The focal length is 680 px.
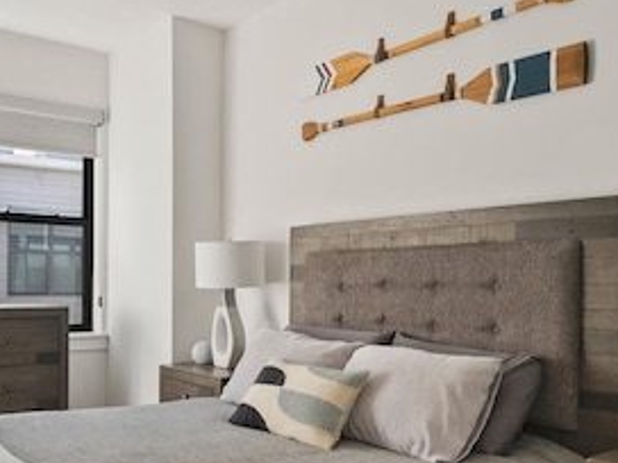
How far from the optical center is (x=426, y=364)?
2.33 metres

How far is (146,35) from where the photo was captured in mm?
4194

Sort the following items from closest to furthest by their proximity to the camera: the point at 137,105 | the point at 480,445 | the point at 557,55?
the point at 480,445, the point at 557,55, the point at 137,105

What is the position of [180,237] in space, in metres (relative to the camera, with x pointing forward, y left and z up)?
(3.91, 0.76, -0.04)

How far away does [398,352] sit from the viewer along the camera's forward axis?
2.45 metres

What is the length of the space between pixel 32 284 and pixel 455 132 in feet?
9.66

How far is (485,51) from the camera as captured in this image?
9.44 feet

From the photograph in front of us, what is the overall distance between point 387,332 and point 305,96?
1.40 m

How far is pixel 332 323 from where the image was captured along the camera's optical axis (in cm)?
315

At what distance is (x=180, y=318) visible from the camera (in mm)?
3899

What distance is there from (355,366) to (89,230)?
2.75 metres

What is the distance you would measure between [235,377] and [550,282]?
1.30 metres

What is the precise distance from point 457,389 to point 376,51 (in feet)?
5.66

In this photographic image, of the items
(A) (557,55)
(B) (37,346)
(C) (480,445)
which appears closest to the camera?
(C) (480,445)

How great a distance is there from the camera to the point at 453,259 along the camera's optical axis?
2728 mm

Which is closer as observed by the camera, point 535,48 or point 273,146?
point 535,48

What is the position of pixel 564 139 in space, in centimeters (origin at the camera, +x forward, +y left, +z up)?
(262, -89, 32)

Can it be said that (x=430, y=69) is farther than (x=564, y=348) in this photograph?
Yes

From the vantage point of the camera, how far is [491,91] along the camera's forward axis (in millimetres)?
2817

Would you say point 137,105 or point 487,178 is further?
point 137,105

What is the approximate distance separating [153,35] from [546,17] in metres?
2.34

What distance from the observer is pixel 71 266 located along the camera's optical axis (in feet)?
15.0

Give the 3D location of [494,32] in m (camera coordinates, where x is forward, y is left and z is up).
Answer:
(2.85, -0.69, 0.76)
